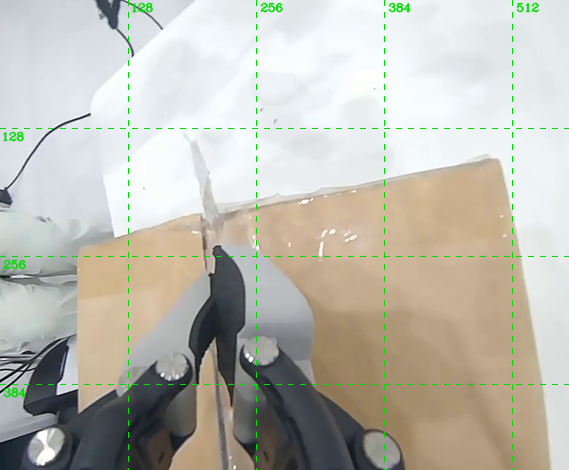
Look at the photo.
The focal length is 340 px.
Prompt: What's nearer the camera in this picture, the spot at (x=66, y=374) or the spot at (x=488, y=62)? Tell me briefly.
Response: The spot at (x=488, y=62), by the look of it.

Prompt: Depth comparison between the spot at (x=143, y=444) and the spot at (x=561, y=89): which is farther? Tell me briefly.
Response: Looks like the spot at (x=561, y=89).

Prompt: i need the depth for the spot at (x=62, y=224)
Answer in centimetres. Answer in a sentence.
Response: It's about 69.9 cm away.

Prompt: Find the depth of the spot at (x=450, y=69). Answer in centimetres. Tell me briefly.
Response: Roughly 32.1 cm from the viewpoint.

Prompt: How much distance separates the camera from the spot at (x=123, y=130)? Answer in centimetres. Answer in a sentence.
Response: It's about 45.4 cm away.

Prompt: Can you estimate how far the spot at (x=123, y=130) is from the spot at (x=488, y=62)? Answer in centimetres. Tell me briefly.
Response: Straight line: 41.9 cm.

